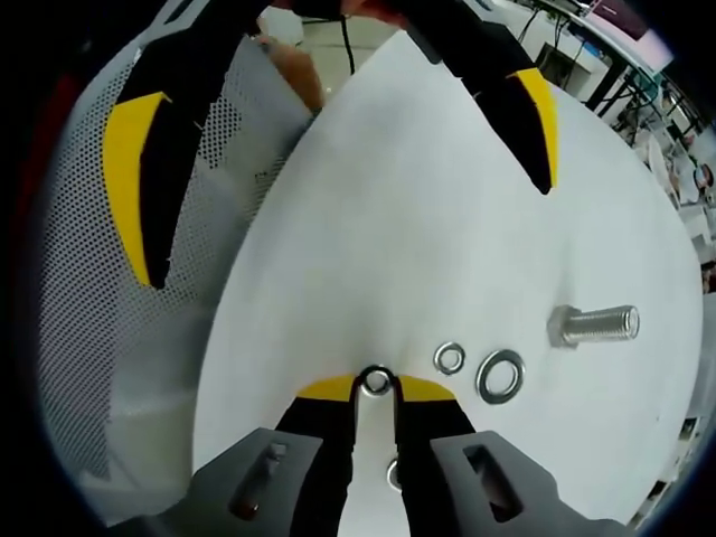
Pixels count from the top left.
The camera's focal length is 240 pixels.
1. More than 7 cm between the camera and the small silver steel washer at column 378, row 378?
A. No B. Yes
B
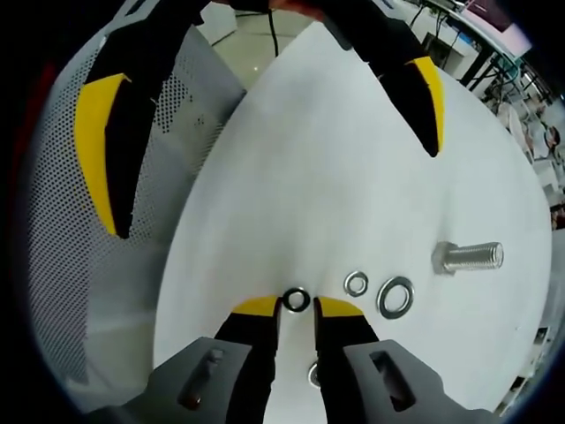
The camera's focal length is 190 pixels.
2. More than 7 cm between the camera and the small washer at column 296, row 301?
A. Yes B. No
A
